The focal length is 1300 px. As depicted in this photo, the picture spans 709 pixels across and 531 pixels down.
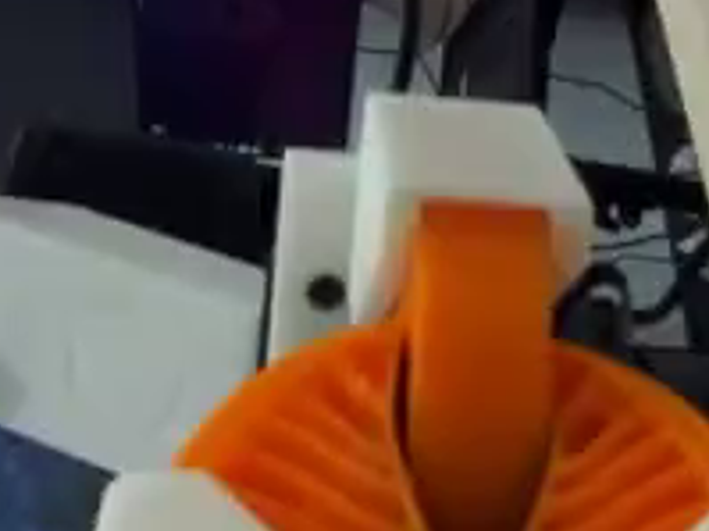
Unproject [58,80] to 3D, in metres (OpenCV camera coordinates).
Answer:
(-0.672, -0.424, 3.040)

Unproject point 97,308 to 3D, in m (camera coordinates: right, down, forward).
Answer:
(-0.058, 0.010, 0.301)

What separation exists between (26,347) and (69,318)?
1.5 centimetres

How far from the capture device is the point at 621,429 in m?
0.148

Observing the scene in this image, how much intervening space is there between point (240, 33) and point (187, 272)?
1.723m

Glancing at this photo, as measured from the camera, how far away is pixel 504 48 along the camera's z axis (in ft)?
3.128

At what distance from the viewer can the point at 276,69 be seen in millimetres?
2033

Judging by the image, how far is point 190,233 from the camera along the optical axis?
349mm

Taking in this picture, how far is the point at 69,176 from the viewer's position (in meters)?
0.343

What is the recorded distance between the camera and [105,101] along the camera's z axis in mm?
3020

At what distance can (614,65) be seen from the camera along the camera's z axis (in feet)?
8.673

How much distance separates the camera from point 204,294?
0.293m

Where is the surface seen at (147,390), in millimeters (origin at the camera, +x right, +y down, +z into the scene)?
(-47, 29, 302)

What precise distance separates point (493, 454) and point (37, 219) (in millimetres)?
187

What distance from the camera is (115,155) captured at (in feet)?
1.140
